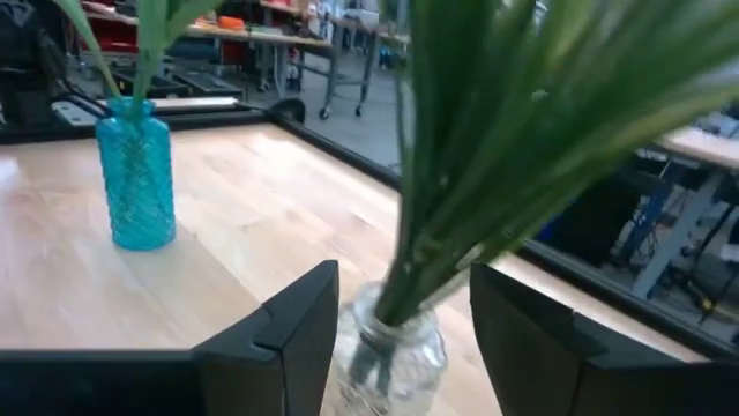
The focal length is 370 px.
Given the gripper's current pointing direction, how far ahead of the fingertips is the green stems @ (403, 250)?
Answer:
0.023 metres
